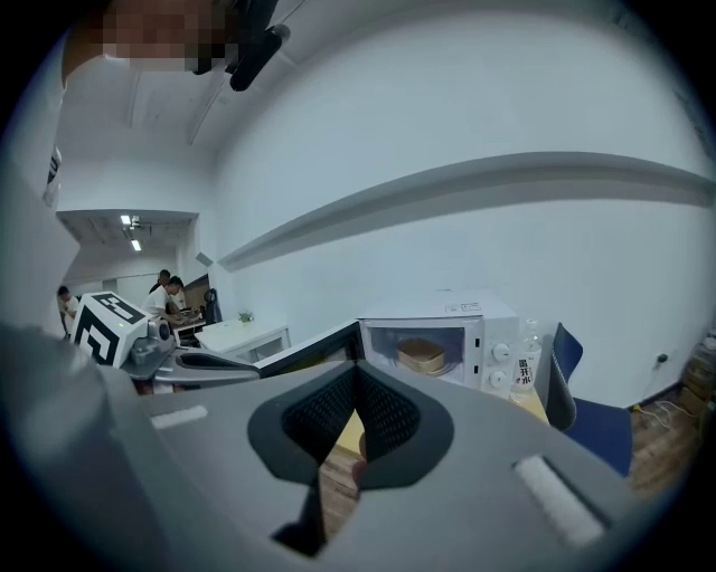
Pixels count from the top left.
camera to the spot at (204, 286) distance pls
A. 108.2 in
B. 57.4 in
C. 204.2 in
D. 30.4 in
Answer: A.
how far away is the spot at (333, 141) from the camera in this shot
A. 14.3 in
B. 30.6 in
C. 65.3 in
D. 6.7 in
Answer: B.
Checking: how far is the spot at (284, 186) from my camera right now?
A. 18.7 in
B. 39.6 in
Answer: B.
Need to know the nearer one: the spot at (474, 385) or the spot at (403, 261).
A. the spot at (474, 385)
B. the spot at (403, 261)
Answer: A.
